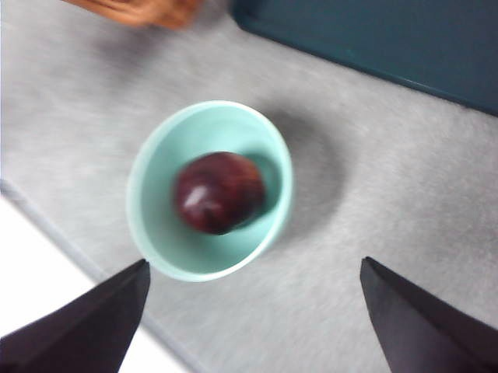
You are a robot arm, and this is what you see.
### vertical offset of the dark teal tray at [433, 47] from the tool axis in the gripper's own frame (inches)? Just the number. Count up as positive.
+2.9

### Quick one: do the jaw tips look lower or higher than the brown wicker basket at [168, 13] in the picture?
lower

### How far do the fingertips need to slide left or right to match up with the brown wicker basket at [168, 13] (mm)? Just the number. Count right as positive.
-76

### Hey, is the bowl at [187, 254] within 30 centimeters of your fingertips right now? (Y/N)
Y

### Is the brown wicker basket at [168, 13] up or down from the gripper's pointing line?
up

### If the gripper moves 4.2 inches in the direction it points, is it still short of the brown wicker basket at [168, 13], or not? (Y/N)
Y

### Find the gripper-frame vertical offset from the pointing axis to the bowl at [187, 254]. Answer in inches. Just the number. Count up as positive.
-2.6

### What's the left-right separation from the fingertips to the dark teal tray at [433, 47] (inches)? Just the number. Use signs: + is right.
+4.8

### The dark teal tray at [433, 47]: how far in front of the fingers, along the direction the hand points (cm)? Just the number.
15.6

